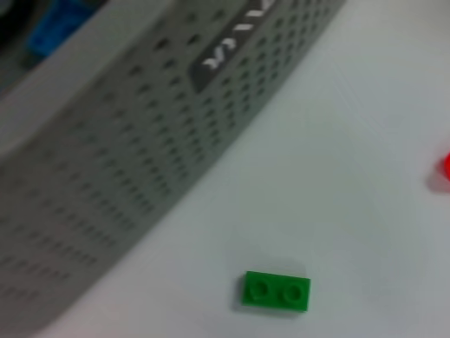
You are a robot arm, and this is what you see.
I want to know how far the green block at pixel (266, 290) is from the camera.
It's roughly 24.6 centimetres from the lens.
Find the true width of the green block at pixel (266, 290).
It's about 1.6 centimetres across.
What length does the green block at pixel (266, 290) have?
It comes to about 3.0 centimetres.
